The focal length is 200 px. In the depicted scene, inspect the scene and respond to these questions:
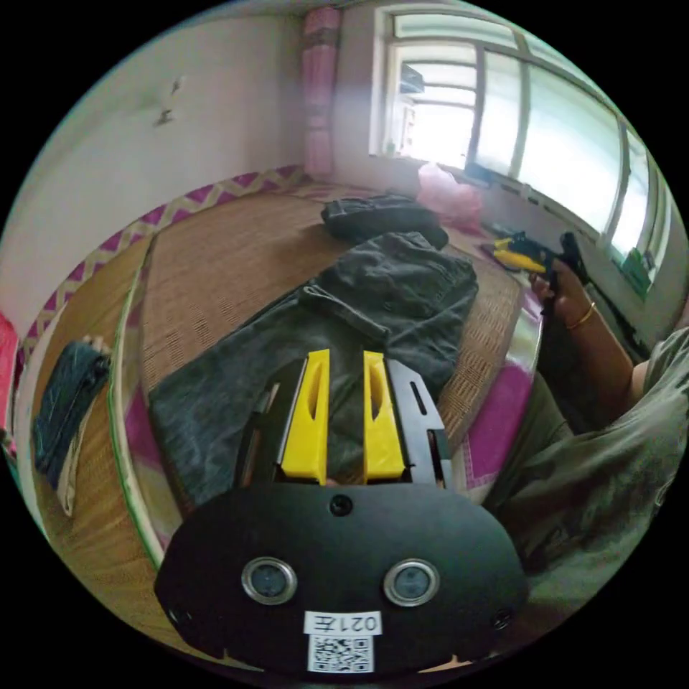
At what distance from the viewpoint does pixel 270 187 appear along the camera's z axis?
1307 mm

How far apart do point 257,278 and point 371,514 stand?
0.45 m

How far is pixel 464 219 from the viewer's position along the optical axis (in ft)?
2.31

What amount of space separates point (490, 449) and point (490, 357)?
15.6 cm

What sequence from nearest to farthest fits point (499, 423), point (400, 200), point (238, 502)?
point (238, 502) → point (499, 423) → point (400, 200)

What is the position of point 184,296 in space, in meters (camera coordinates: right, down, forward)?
(-0.376, -0.126, 0.363)

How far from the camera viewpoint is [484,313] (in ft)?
1.18

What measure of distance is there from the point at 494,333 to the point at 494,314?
63 mm

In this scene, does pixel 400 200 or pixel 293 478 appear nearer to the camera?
pixel 293 478

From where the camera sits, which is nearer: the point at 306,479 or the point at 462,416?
the point at 306,479

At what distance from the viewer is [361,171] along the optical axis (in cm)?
116.0

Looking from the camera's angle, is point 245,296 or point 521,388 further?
point 245,296

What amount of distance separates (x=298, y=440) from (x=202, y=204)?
1.87 m

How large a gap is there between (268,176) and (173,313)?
1.69 metres

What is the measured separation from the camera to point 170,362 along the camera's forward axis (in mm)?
253

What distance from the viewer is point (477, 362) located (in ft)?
0.94

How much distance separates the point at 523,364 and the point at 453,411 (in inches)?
7.72

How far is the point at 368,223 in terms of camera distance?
0.50 metres

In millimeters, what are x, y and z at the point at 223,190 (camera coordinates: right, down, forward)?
(-976, -1259, 1096)

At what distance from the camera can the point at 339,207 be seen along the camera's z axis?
0.53m

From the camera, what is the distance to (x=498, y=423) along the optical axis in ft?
0.74

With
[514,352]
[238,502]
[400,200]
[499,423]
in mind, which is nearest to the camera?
[238,502]

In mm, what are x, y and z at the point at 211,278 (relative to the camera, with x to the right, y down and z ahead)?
(-333, -179, 408)
